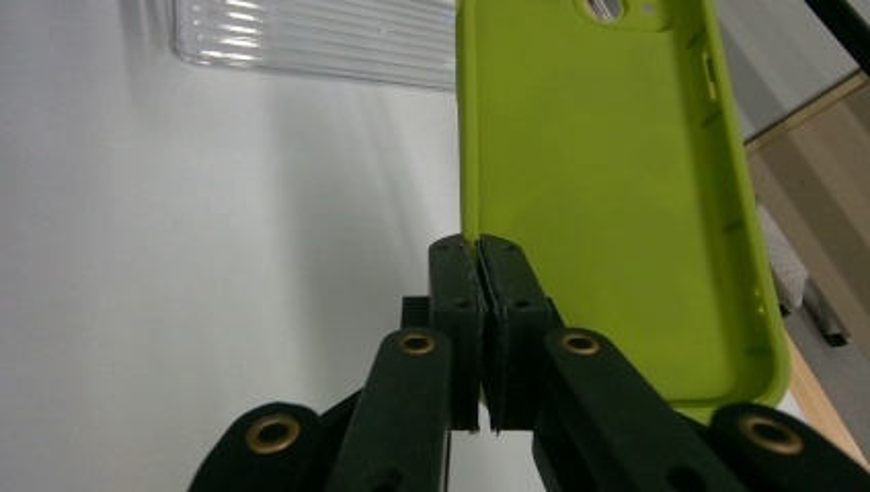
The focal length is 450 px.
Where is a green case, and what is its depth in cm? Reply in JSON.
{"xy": [606, 173], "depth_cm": 10.6}
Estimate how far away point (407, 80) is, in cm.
28.2
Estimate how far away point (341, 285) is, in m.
0.198
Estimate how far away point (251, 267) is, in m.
0.183
